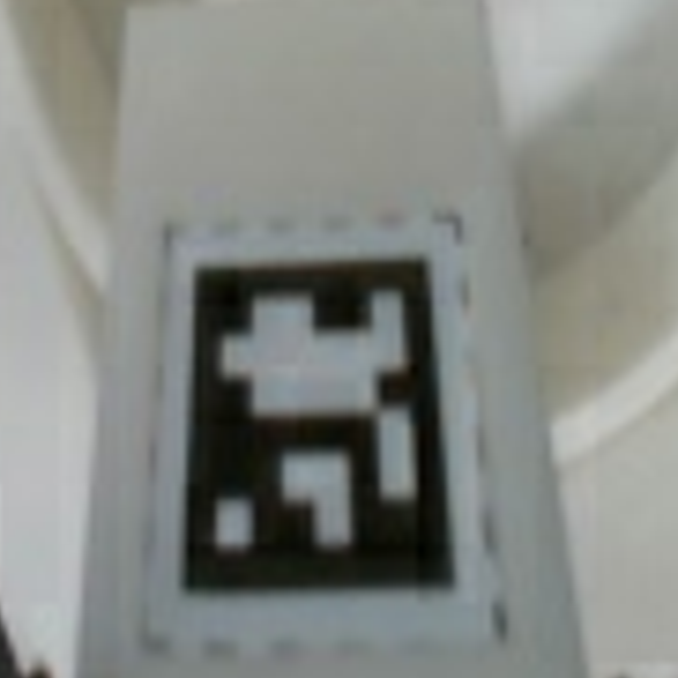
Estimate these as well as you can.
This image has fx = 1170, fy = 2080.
The spot at x=63, y=63 — depth (mm)? Just the number.
138
Could you estimate how far the spot at x=547, y=324 is from the camera (mm)? Just the number.
148
Tell me if the spot at x=70, y=63 is nearer to the camera than 110 mm.
No.
What distance separates the spot at x=33, y=651 from the camera (mm)? Just the number.
149
Depth to the spot at x=70, y=152, please. I need it in mm. Just the number.
134
Along the viewing direction, how far away is the spot at x=614, y=78 (mm)? Just the number.
147
Distance from the spot at x=70, y=152 to the spot at x=614, y=78 (mm)? Just the number.
67
Give me the range from the camera to the spot at x=26, y=420. I need it in mm. Just the number.
141
